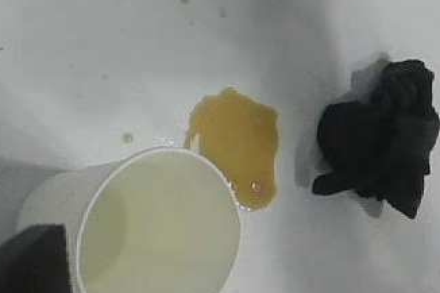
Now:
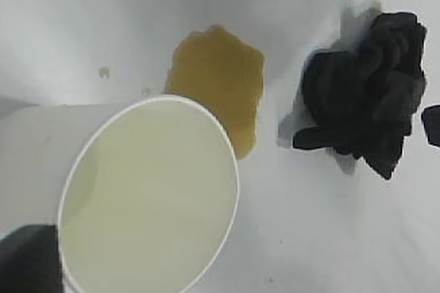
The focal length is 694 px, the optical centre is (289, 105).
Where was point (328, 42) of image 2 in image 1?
[339, 94]
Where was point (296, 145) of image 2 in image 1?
[315, 191]
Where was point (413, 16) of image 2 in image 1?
[420, 63]
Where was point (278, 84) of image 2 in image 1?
[294, 137]
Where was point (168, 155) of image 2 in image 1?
[180, 203]
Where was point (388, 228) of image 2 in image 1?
[423, 268]
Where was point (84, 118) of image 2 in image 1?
[98, 172]
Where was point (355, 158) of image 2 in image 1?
[378, 201]
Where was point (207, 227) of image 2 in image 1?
[216, 262]
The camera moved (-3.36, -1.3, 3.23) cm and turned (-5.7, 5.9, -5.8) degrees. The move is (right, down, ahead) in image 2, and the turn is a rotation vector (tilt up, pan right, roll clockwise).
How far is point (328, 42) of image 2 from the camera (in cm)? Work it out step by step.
Match in image 1: (339, 94)
Lens distortion: small
Corrected for the turn = (339, 94) rotated by (5.7, -5.9, 5.8) degrees = (272, 26)
Parallax in x = 272 − 328 = -56 px
Pixels from centre = 272 − 289 = -17 px
Depth = (focal length × move right − pixels from centre × move ahead) / parallax = (694 × (-3.36) − (-17) × 3.23) / (-56) = (-2331.84 − (-54.91)) / (-56) = -2276.93 / (-56) = 40.7 cm
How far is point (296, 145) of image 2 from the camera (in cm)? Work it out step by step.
Match in image 1: (315, 191)
Lens distortion: small
Corrected for the turn = (315, 191) rotated by (5.7, -5.9, 5.8) degrees = (238, 120)
Parallax in x = 238 − 296 = -58 px
Pixels from centre = 238 − 289 = -51 px
Depth = (focal length × move right − pixels from centre × move ahead) / parallax = (694 × (-3.36) − (-51) × 3.23) / (-58) = (-2331.84 − (-164.73)) / (-58) = -2167.11 / (-58) = 37.4 cm
